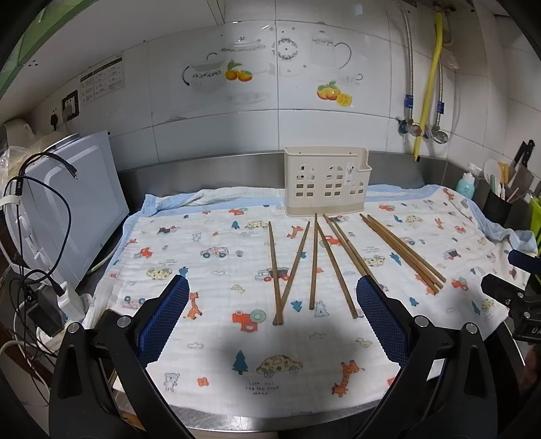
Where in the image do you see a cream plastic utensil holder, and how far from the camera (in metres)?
(325,181), 0.419 metres

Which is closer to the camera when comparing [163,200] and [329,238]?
[329,238]

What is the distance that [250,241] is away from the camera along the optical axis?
15.42 inches

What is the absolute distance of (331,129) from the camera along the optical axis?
0.509 metres

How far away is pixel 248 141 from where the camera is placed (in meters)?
0.508

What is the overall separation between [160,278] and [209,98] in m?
0.418

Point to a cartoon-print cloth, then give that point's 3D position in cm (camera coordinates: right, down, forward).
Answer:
(203, 263), at (-12.0, 7.9, 34.1)

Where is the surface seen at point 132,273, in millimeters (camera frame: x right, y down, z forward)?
(-259, 101, 310)

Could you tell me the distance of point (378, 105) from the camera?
47.5 centimetres

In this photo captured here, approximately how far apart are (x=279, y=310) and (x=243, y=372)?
0.328 ft

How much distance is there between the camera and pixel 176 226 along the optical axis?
17.27 inches

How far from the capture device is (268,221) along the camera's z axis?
0.451 metres

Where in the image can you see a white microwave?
(90, 197)

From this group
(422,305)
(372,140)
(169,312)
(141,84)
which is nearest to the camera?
(169,312)

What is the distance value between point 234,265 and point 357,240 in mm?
238

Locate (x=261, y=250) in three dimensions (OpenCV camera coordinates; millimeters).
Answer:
(-20, 57, 370)

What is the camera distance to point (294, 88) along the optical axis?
0.444 meters

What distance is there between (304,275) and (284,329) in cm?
10.0

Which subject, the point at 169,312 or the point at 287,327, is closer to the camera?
the point at 169,312

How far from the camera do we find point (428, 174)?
0.580 m
